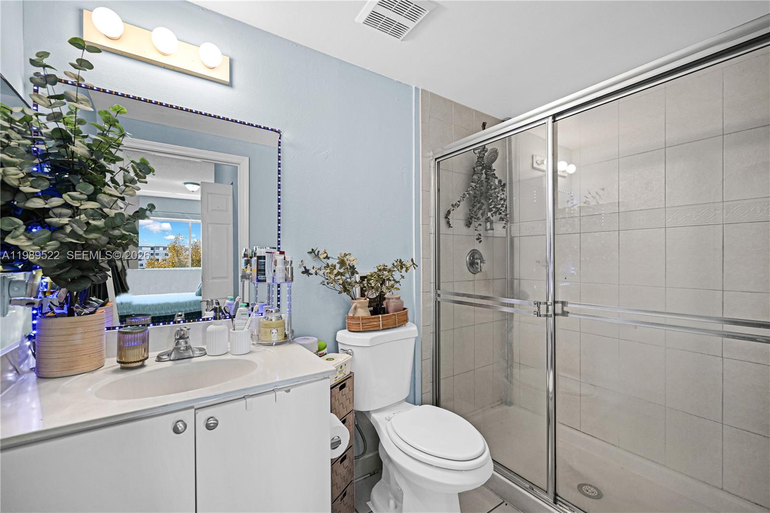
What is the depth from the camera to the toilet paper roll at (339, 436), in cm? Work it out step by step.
Opposite edges: (332, 413), (333, 459)
Physical span across the line of sight ≈ 16.9 cm
Span in the image = √((333 - 332)² + (459 - 413)²) = 46 px
Focal length ≈ 300 px
Depth = focal length × physical span / span in the image = 300 × 16.9 / 46 = 110.2 cm
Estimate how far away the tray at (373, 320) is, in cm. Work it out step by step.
Opposite edges: (345, 324), (408, 317)
Physical span across the line of sight ≈ 34.9 cm
Span in the image = √((408 - 345)² + (324 - 317)²) = 63 px
Depth = focal length × physical span / span in the image = 300 × 34.9 / 63 = 166.2 cm
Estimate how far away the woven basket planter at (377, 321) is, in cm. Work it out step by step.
Opposite edges: (346, 324), (408, 317)
Physical span across the line of sight ≈ 34.8 cm
Span in the image = √((408 - 346)² + (324 - 317)²) = 62 px
Depth = focal length × physical span / span in the image = 300 × 34.8 / 62 = 168.4 cm
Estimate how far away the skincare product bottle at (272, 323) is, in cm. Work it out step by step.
Opposite edges: (272, 307), (272, 343)
Physical span across the line of sight ≈ 14.8 cm
Span in the image = 343 - 307 = 36 px
Depth = focal length × physical span / span in the image = 300 × 14.8 / 36 = 123.3 cm
